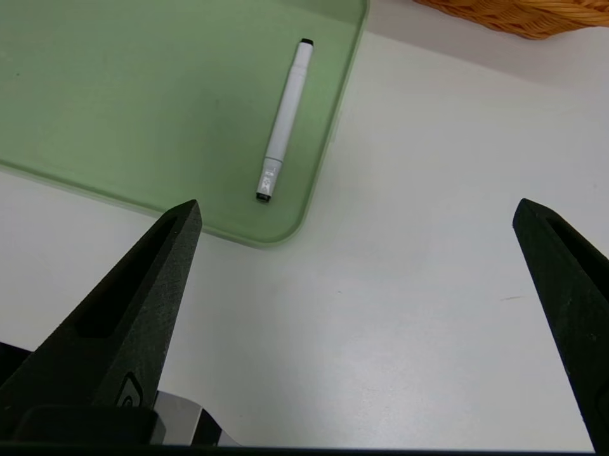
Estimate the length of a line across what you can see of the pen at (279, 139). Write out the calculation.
Real size ≈ 15.4 cm
Edges: (262, 201), (307, 39)
Size in pixels = √((307 - 262)² + (201 - 39)²) = 168 px
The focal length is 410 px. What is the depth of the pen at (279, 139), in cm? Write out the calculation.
Distance from the camera = focal length × real size / size in pixels = 410 × 15.4 / 168 = 37.6 cm
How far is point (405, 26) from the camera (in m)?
0.394
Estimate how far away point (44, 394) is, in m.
0.061
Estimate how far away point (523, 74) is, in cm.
39.4
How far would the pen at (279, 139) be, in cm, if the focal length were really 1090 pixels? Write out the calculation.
Distance from the camera = focal length × real size / size in pixels = 1090 × 15.4 / 168 = 99.9 cm
